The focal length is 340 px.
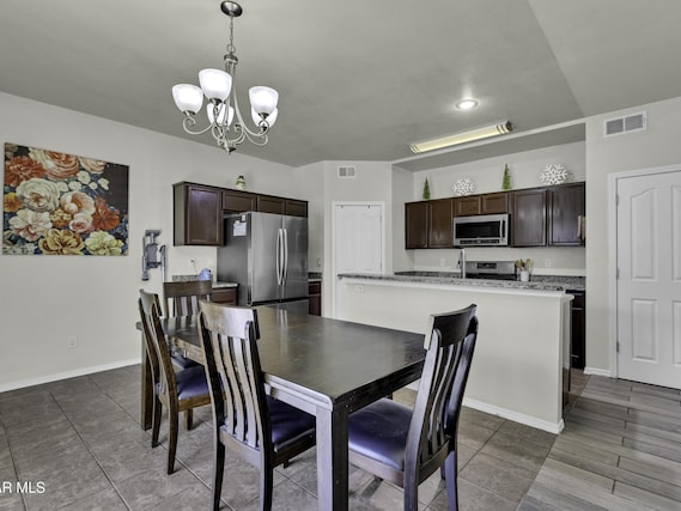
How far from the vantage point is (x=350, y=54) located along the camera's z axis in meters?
2.56

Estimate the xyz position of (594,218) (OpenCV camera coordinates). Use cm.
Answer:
(267, -39, 358)

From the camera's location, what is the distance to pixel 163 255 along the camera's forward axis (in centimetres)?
417

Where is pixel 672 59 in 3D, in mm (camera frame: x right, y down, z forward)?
(2497, -1477, 2552)

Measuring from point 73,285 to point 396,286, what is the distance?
3.32 meters

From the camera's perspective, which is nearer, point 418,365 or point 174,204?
point 418,365

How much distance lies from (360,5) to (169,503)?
2916mm

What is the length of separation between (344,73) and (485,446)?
9.67ft

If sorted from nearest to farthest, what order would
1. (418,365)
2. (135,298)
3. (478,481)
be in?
(418,365)
(478,481)
(135,298)

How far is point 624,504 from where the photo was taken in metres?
1.69

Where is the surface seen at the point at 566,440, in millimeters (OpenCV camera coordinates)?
(1508, 1236, 2268)

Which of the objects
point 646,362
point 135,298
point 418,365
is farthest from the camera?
point 135,298

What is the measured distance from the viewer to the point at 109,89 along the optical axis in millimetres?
3092

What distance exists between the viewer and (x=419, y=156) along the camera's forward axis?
5013 mm

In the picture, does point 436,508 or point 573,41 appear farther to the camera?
point 573,41

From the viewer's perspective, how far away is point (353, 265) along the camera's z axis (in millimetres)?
5470

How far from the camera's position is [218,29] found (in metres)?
2.25

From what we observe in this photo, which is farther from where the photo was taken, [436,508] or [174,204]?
[174,204]

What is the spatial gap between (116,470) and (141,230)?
2770mm

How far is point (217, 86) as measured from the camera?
1948mm

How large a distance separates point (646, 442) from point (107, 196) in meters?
5.17

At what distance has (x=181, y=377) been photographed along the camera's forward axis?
7.19 feet

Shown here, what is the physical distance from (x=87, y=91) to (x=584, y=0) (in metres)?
3.89
